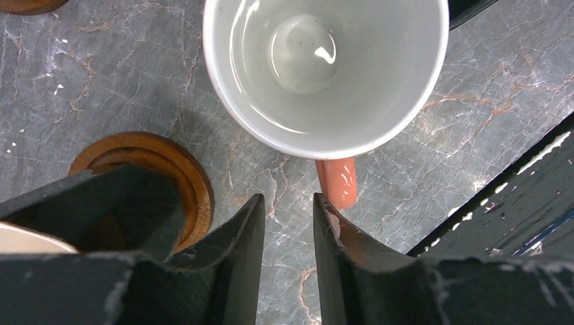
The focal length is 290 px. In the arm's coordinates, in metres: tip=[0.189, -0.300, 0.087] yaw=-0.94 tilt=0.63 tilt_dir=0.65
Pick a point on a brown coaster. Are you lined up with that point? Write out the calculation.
Brown coaster: at (162, 160)
Where the gripper would land, going straight down: (289, 162)
Error right in the picture ≈ -0.091 m
Error up in the picture ≈ 0.006 m
Picture right, in the arm's axes = (cos(yaw), sin(yaw)) = (cos(-0.94), sin(-0.94)) = (0.590, -0.808)
Picture up, in the arm's axes = (-sin(yaw), cos(yaw)) = (0.808, 0.590)
Move = error right × picture right + error up × picture up = -0.091 × (0.590, -0.808) + 0.006 × (0.808, 0.590) = (-0.049, 0.077) m
New position = tip + move = (0.189, -0.300) + (-0.049, 0.077) = (0.140, -0.223) m
Length of the move = √((-0.049)² + 0.077²) = 0.091 m
Lined up (within 0.02 m)? 0.091 ≥ 0.02, so no
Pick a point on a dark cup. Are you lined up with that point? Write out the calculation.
Dark cup: at (88, 210)
Where the gripper would land, going straight down: (289, 162)
Error right in the picture ≈ -0.087 m
Error up in the picture ≈ 0.004 m
Picture right, in the arm's axes = (cos(yaw), sin(yaw)) = (cos(-0.94), sin(-0.94)) = (0.590, -0.808)
Picture up, in the arm's axes = (-sin(yaw), cos(yaw)) = (0.808, 0.590)
Move = error right × picture right + error up × picture up = -0.087 × (0.590, -0.808) + 0.004 × (0.808, 0.590) = (-0.048, 0.073) m
New position = tip + move = (0.189, -0.300) + (-0.048, 0.073) = (0.141, -0.227) m
Length of the move = √((-0.048)² + 0.073²) = 0.087 m
Lined up (within 0.02 m)? 0.087 ≥ 0.02, so no
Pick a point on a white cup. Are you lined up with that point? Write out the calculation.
White cup: at (325, 68)
Where the gripper would land, going straight down: (289, 162)
Error right in the picture ≈ 0.024 m
Error up in the picture ≈ 0.069 m
Picture right, in the arm's axes = (cos(yaw), sin(yaw)) = (cos(-0.94), sin(-0.94)) = (0.590, -0.808)
Picture up, in the arm's axes = (-sin(yaw), cos(yaw)) = (0.808, 0.590)
Move = error right × picture right + error up × picture up = 0.024 × (0.590, -0.808) + 0.069 × (0.808, 0.590) = (0.070, 0.021) m
New position = tip + move = (0.189, -0.300) + (0.070, 0.021) = (0.259, -0.279) m
Length of the move = √(0.070² + 0.021²) = 0.073 m
Lined up (within 0.02 m)? 0.073 ≥ 0.02, so no
